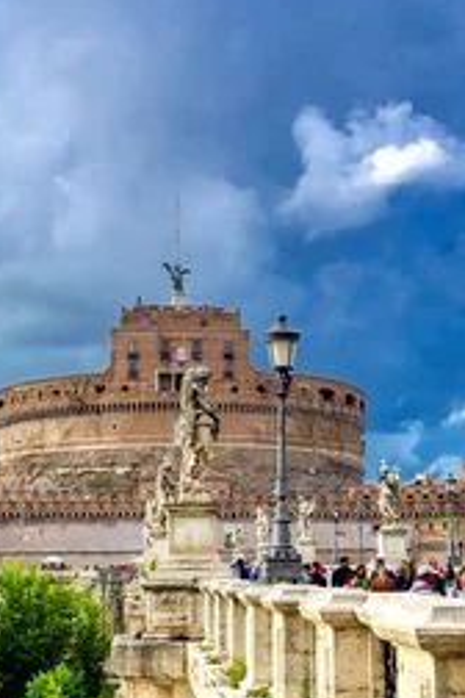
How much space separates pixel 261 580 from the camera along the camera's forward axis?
1139 cm

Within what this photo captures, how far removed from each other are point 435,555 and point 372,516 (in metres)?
6.31

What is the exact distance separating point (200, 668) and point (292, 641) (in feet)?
17.0

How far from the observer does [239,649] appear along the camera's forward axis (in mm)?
9349

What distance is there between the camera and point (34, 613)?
4832 centimetres

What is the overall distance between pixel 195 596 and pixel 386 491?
1840 centimetres

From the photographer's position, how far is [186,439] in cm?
1446

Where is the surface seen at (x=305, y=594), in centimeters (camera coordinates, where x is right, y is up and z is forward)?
(37, -126, 598)

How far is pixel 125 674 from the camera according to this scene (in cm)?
1271

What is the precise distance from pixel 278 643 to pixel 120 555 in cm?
6736

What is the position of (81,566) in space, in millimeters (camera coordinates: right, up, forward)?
(-9054, -13170, 70671)

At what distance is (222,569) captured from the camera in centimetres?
1437

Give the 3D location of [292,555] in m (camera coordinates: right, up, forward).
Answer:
(0.56, -1.96, 11.10)

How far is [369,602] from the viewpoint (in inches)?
164

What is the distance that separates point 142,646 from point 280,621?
689cm

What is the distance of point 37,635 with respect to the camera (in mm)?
47800

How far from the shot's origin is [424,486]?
78.8m
